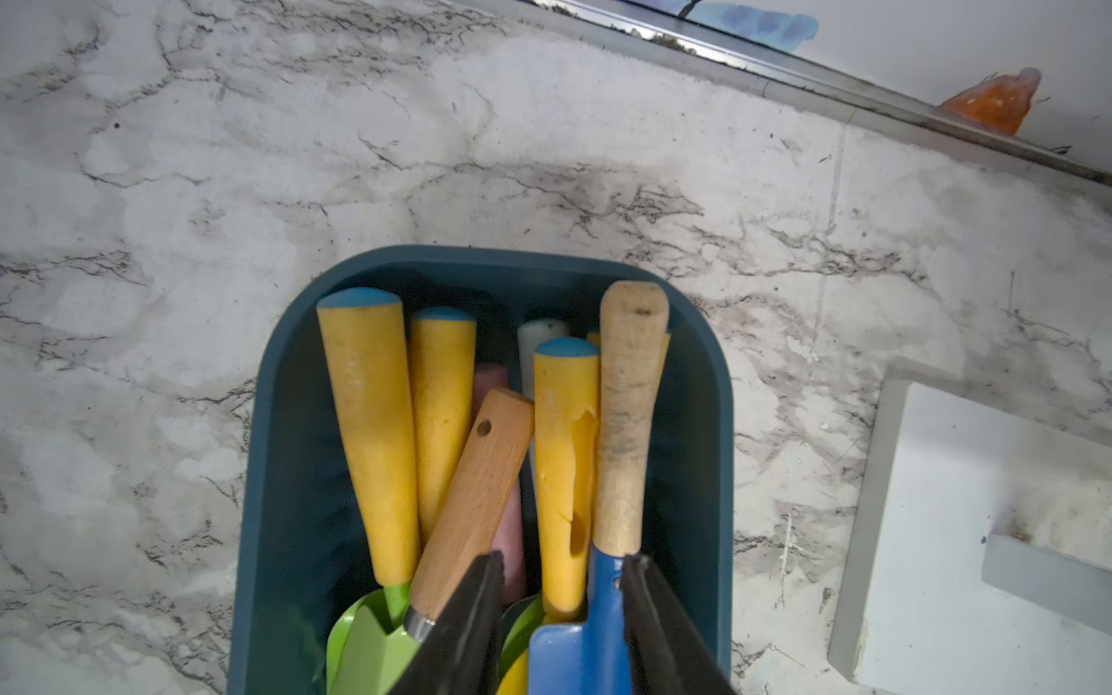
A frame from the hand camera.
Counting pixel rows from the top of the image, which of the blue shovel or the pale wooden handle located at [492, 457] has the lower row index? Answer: The pale wooden handle.
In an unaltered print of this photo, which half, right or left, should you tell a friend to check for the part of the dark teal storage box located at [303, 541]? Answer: Left.
